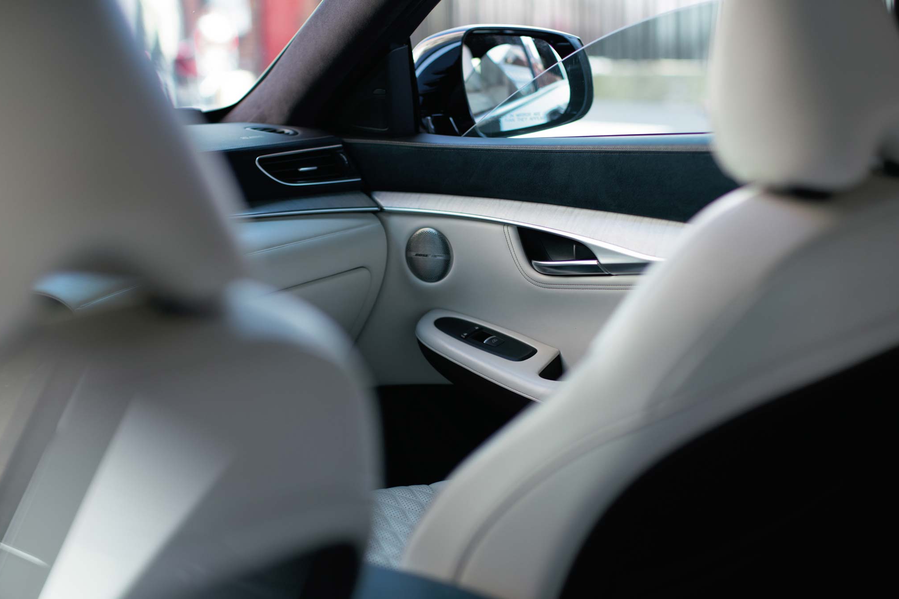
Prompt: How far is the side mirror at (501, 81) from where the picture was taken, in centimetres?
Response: Roughly 162.4 cm

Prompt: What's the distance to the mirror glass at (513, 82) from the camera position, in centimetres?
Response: Roughly 162.0 cm

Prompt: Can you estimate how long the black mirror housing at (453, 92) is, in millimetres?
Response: Roughly 236 mm

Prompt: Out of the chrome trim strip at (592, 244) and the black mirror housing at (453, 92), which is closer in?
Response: The chrome trim strip

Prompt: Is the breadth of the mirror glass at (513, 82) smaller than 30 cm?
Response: Yes

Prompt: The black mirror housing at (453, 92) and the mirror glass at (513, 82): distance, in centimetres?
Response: Roughly 8.3 cm

